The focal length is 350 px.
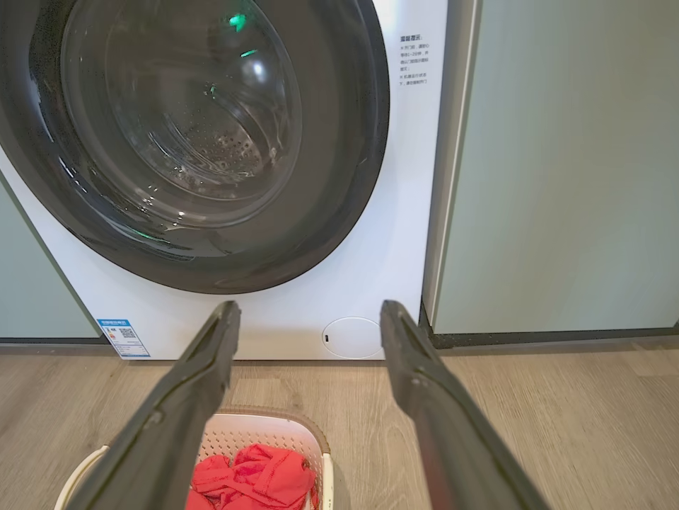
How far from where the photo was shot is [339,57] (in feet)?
1.15

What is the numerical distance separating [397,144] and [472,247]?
0.20 meters

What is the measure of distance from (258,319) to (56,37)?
1.545 ft

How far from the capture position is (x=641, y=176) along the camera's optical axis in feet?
1.58

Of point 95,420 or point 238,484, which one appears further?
point 95,420

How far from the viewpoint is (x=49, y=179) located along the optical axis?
42.9cm

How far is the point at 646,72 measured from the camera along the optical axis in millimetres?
409

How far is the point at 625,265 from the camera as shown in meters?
0.56

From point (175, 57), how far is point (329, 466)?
0.50m

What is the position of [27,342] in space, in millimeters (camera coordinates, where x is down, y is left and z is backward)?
(195, 691, -695)

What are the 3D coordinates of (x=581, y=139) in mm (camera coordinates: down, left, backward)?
(-143, -298, -450)

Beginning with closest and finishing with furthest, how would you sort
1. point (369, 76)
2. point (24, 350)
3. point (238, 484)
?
point (369, 76) → point (238, 484) → point (24, 350)

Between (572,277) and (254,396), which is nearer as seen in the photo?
(572,277)

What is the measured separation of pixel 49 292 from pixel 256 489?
518 millimetres

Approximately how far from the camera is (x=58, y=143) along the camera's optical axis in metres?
0.41

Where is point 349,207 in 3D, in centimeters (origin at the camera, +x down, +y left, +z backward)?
(-5.9, -1.1, -43.4)

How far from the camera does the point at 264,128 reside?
429mm

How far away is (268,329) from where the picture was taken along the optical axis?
0.62 meters

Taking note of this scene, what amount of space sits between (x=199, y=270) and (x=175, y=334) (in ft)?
0.69

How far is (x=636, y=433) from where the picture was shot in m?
0.56

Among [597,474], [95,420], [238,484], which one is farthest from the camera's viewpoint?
[95,420]

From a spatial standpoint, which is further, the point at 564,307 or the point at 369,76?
the point at 564,307

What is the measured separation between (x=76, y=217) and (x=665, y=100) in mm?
774
